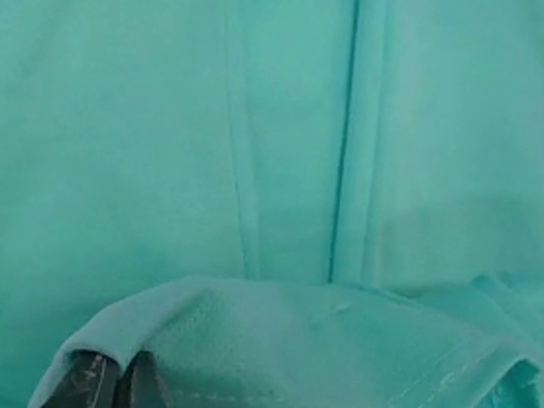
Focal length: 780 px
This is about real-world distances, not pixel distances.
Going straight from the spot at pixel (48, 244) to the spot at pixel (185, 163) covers 5.4cm.
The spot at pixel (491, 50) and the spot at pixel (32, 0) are 17.6cm apart.
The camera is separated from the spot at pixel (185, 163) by 26.2cm.
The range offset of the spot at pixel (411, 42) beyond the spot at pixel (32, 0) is 5.9cm.
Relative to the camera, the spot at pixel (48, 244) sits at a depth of 23.9cm.
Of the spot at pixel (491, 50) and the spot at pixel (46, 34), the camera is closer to the spot at pixel (46, 34).
